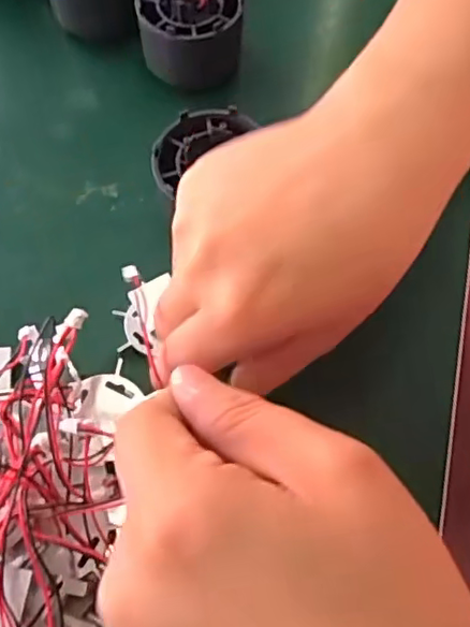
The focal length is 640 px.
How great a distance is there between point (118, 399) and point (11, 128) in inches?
6.82

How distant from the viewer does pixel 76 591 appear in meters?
0.203

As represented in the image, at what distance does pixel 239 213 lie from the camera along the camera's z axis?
0.664 feet

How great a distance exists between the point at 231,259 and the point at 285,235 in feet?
0.061

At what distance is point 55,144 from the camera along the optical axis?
13.08 inches

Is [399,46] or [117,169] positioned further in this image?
[117,169]

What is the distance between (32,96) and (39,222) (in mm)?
81

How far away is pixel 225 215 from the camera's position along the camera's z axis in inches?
8.00

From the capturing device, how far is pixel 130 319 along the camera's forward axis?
282mm

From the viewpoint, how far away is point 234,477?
0.423 feet

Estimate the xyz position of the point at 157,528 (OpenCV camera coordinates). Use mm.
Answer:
(-15, 42, 122)

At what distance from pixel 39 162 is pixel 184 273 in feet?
0.508

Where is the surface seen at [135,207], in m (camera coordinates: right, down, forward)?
(-0.048, -0.051, 0.312)

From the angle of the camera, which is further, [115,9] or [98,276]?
[115,9]

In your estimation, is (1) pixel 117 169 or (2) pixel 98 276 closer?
(2) pixel 98 276

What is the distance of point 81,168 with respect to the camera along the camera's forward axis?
12.72 inches

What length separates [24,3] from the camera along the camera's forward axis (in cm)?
37.4

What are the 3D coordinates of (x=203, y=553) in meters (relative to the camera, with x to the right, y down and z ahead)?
(-0.006, 0.045, 0.117)

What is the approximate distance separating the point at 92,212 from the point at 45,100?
78mm

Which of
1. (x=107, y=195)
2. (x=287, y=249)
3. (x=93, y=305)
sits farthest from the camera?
(x=107, y=195)

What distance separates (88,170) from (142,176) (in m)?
0.028

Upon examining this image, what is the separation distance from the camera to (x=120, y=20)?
13.44 inches

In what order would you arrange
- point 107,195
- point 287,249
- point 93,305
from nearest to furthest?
point 287,249, point 93,305, point 107,195
